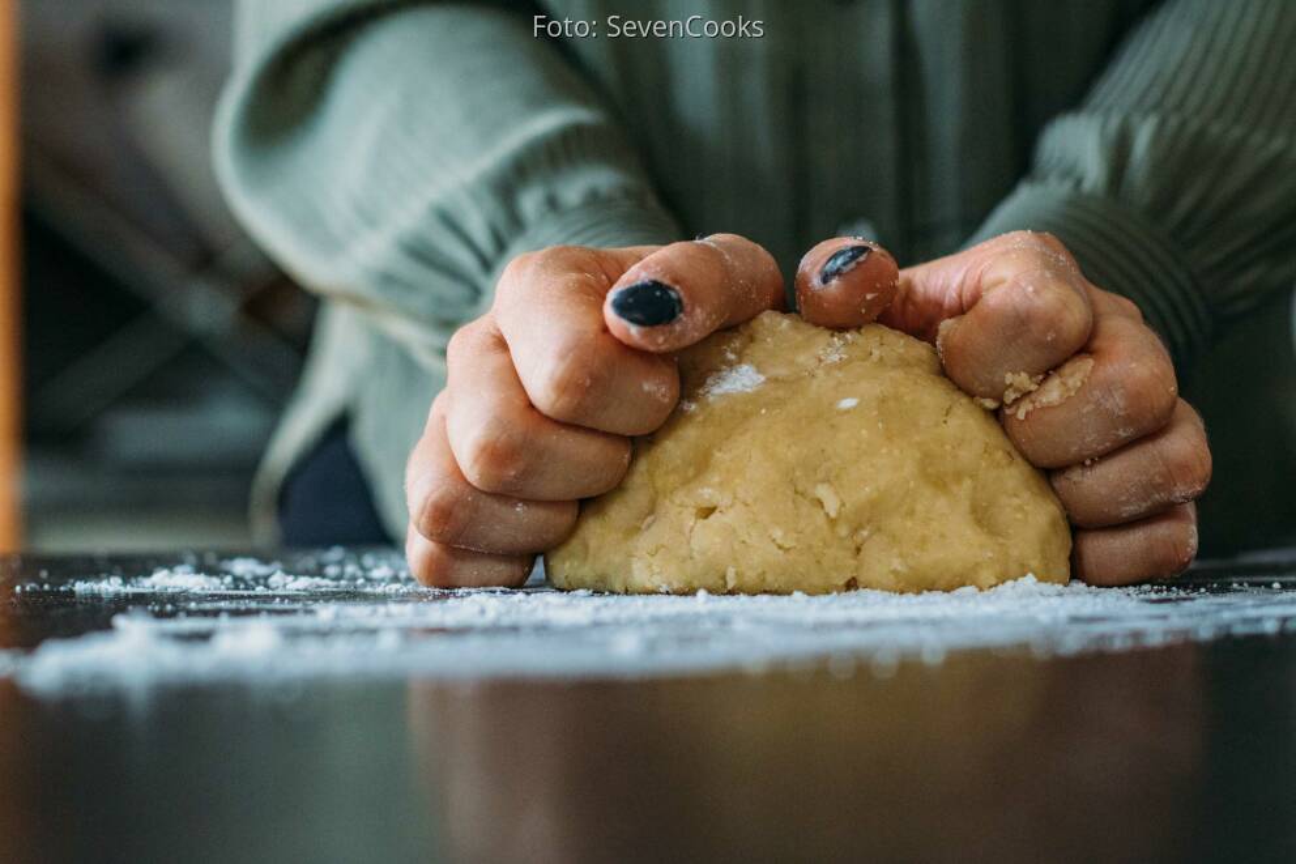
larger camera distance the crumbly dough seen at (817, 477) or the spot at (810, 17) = the spot at (810, 17)
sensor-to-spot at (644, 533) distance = 26.5 inches
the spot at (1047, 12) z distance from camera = 37.7 inches
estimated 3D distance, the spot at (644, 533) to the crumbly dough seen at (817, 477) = 2.5 inches
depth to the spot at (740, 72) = 37.3 inches
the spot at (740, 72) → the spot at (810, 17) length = 1.8 inches
